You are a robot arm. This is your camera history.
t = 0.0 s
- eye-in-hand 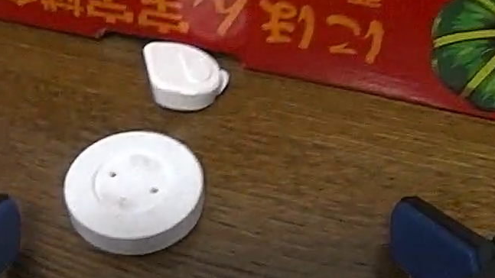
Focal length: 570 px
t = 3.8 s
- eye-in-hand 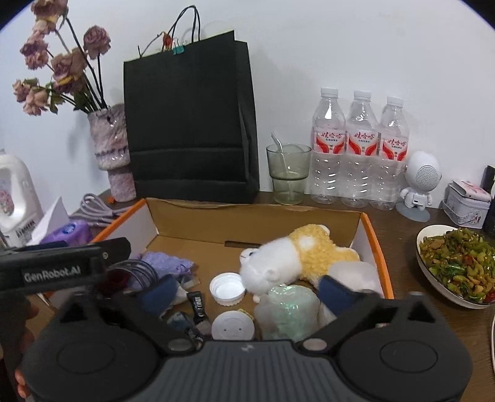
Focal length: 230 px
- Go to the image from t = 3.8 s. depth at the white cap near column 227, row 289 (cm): 25.1
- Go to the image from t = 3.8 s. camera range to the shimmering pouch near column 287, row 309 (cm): 18.0
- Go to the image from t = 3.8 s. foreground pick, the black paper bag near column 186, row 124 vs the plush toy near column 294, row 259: plush toy
